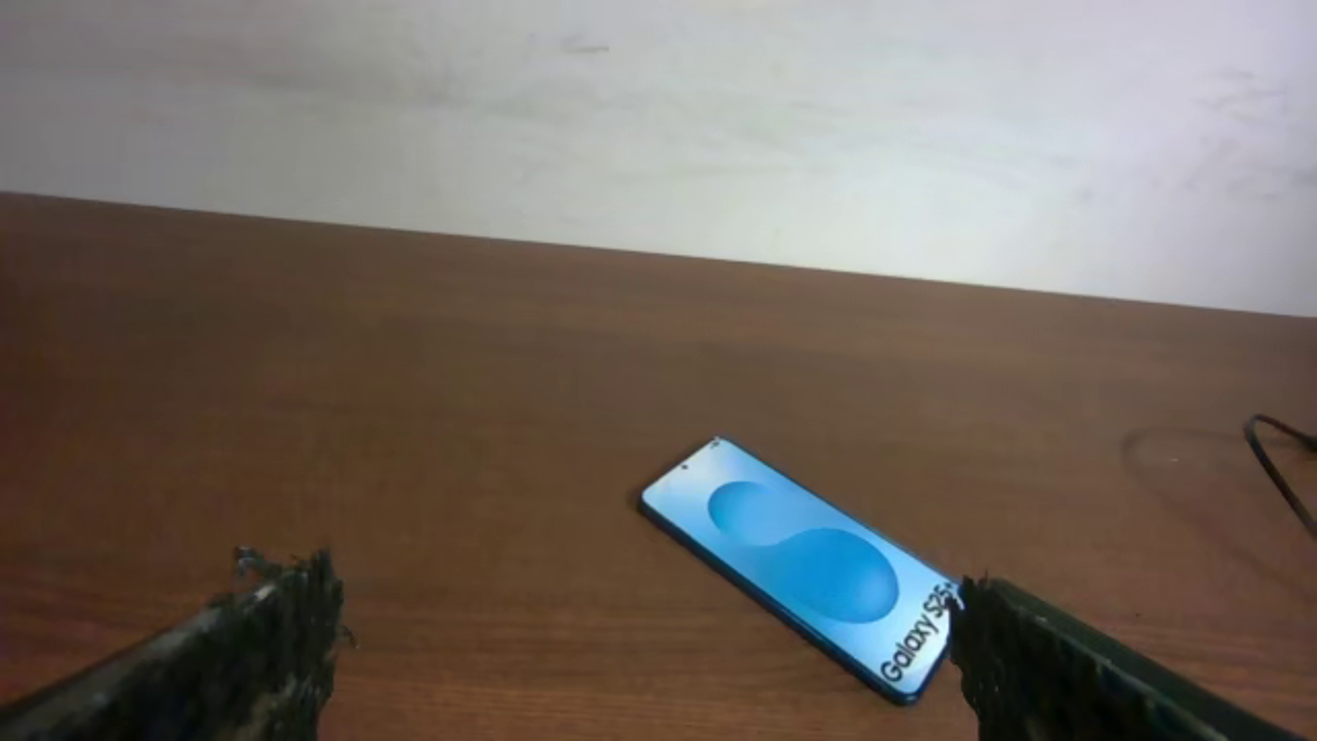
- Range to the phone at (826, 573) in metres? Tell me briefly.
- Roughly 0.321 m.
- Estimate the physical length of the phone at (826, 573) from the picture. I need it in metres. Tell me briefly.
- About 0.156 m.
